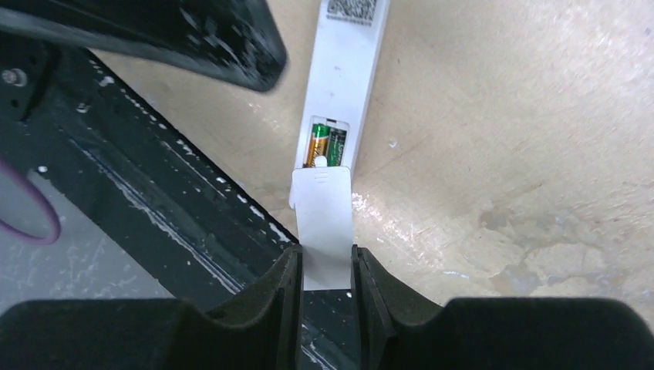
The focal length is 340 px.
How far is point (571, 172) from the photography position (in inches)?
7.60

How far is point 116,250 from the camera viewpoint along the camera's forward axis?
276 mm

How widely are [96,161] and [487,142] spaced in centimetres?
28.2

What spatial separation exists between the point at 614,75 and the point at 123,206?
1.104ft

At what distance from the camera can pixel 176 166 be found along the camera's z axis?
248mm

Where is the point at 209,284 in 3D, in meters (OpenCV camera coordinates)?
(-0.098, 0.075, 0.264)

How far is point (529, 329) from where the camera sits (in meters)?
0.031

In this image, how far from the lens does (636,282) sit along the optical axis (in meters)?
0.201

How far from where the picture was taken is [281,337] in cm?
7.7

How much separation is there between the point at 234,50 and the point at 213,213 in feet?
0.625

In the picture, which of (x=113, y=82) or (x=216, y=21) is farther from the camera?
(x=113, y=82)

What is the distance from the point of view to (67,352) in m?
0.030

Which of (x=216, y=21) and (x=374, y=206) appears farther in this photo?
(x=374, y=206)

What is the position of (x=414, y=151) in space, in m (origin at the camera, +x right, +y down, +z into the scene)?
(0.051, -0.024, 0.210)

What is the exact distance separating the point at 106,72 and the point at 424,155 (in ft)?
0.768

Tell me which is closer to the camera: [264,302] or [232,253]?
[264,302]

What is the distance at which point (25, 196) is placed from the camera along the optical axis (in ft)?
0.928

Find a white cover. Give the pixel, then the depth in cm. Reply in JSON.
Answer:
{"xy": [324, 208], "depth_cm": 14.3}
